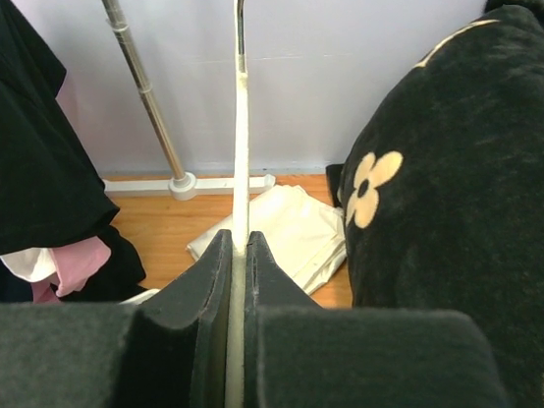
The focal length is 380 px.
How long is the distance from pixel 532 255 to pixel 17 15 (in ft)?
2.334

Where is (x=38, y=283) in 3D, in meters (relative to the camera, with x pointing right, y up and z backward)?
(-0.286, -0.098, -0.458)

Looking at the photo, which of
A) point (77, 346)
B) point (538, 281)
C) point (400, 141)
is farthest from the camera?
point (400, 141)

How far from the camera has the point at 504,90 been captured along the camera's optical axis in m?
0.380

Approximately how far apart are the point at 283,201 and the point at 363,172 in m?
0.261

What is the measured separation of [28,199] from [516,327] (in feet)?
1.289

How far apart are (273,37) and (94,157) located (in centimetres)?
50.5

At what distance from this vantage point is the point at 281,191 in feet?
2.413

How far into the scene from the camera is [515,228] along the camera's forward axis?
27.9 cm

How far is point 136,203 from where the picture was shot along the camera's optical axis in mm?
773

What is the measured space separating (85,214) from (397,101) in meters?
0.401

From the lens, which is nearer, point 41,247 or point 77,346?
point 77,346

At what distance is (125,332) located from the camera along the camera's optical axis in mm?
34

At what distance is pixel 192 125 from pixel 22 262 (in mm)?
475

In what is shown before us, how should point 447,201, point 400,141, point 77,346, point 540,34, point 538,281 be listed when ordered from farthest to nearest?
point 540,34 > point 400,141 > point 447,201 > point 538,281 > point 77,346

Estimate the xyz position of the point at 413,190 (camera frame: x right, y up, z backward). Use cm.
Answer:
(13.7, 1.4, -37.3)

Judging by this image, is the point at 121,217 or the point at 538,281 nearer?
the point at 538,281

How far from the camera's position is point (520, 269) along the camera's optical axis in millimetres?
260

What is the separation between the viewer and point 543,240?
26.3cm

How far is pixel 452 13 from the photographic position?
1.920 ft

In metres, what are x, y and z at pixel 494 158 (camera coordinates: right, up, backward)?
(0.189, 0.039, -0.328)

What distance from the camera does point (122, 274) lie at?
0.584 metres

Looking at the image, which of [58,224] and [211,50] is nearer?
[58,224]
